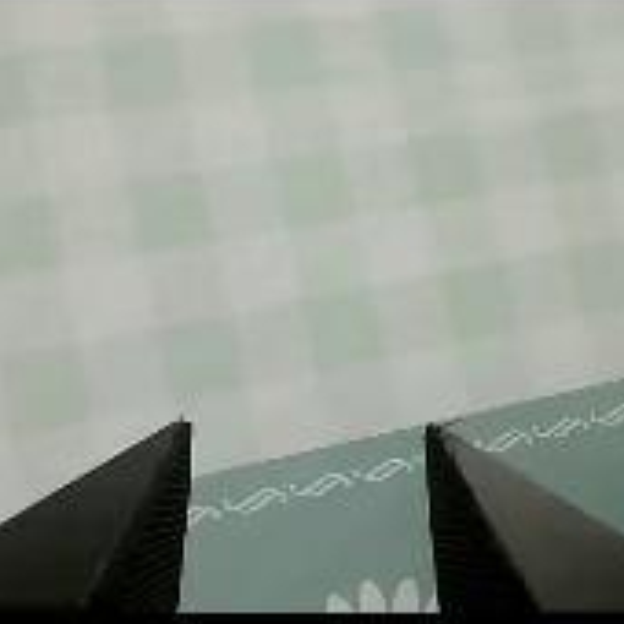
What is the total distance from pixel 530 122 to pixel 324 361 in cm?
18.5

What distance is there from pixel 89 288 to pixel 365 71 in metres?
0.192

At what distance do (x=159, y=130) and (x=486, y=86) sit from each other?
0.612 ft

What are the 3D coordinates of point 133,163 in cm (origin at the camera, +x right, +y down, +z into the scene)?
(-9.2, -7.7, 45.6)

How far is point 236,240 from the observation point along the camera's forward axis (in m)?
0.459

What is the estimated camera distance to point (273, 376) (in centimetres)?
45.0

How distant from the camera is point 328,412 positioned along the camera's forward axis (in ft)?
1.485

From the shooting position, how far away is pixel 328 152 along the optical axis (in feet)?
1.566

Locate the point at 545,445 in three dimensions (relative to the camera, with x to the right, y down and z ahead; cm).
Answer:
(12.5, 7.2, 47.2)

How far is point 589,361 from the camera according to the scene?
1.593 feet

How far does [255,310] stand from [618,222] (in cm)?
21.7

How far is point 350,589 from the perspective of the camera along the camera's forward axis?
0.439m

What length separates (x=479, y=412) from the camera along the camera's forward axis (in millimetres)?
469

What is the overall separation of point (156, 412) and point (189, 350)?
3.5cm

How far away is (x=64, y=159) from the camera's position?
0.449 meters

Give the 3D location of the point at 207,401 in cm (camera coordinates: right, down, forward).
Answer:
(-5.2, 4.5, 44.2)

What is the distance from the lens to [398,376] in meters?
0.463

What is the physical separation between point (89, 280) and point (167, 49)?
13.2 cm
